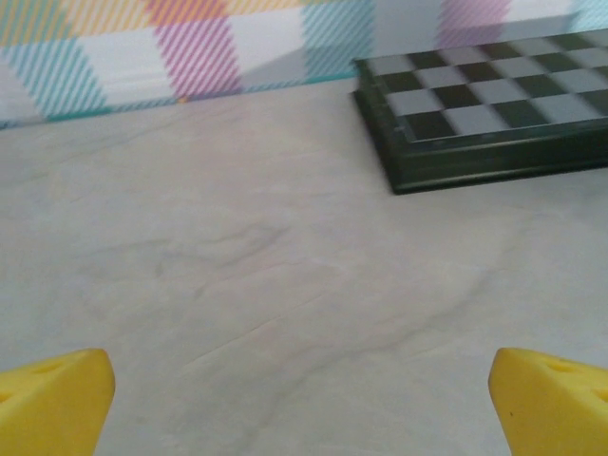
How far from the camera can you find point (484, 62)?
0.386 metres

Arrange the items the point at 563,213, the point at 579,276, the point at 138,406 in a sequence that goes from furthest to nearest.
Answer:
the point at 563,213 → the point at 579,276 → the point at 138,406

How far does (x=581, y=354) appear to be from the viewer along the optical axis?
0.719 feet

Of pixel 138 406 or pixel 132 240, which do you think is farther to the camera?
pixel 132 240

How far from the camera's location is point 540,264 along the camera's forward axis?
26.4 cm

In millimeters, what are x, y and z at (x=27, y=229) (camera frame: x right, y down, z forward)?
(-243, 0, 331)

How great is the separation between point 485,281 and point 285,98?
0.311 m

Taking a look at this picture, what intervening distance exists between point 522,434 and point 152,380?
0.209 metres

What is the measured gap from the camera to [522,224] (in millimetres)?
289

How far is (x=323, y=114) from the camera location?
0.418 m

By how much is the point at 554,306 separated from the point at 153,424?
0.259 m

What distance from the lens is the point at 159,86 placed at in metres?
0.483

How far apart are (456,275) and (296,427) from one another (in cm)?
14.8

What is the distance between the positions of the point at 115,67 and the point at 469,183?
432 millimetres

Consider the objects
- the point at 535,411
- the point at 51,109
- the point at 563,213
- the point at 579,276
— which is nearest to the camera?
the point at 535,411

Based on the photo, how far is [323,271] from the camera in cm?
27.5

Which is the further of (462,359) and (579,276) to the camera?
(579,276)

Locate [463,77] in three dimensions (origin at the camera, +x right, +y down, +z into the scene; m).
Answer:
(0.164, -0.151, 0.368)

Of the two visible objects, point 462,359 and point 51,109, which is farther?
point 51,109

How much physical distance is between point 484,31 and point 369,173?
31.3 cm

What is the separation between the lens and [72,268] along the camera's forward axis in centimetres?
29.6

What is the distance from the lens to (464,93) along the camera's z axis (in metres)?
0.347

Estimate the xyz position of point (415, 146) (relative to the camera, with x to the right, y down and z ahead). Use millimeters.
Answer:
(94, -66, 300)
